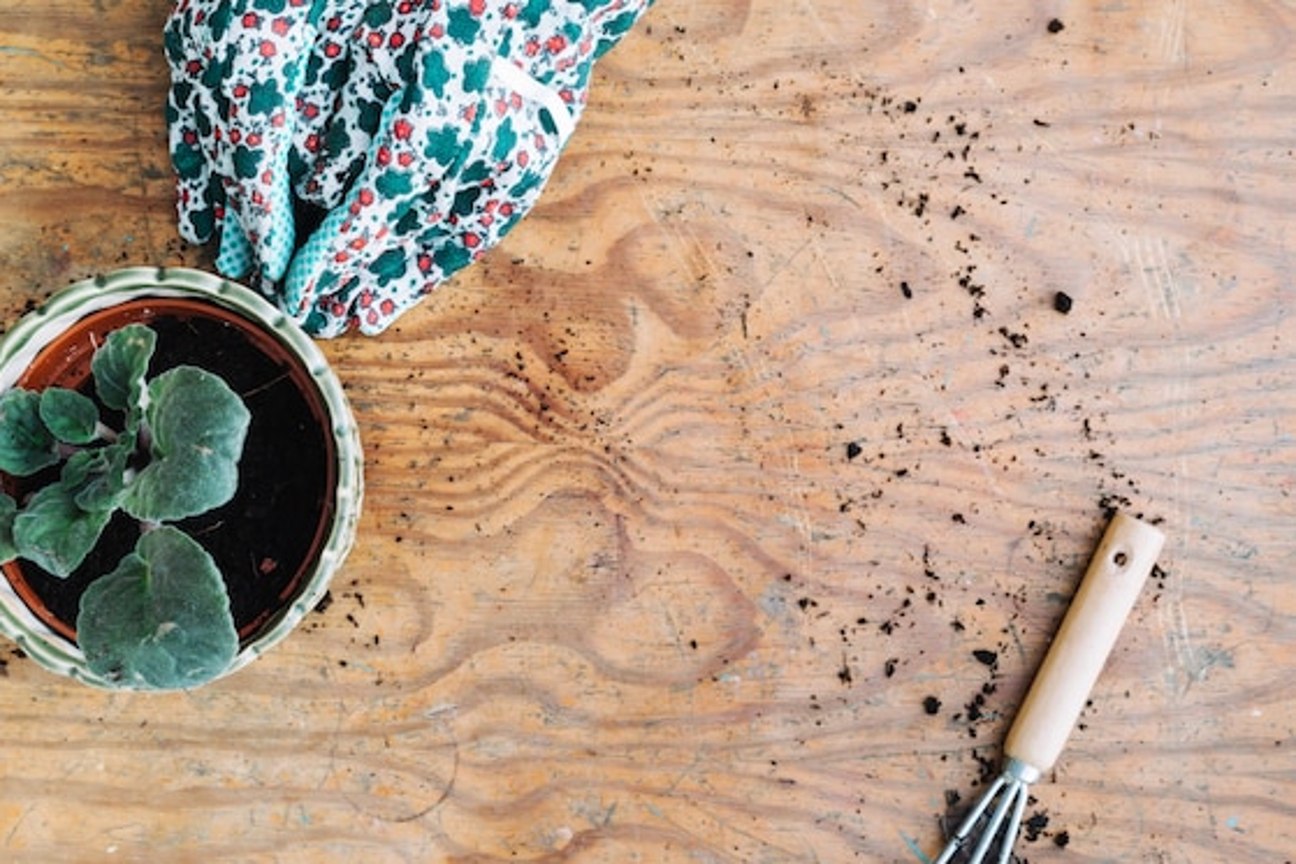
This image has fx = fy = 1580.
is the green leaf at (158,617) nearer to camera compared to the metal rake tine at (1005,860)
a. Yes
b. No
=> a
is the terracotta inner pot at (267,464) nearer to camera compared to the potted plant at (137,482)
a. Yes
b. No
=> b
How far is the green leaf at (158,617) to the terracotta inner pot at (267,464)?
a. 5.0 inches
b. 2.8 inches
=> a
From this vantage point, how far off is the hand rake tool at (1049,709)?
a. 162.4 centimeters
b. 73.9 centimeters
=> b
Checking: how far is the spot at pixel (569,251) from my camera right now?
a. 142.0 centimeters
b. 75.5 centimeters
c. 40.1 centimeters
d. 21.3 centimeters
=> b
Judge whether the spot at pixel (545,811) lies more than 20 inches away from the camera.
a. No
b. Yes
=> b
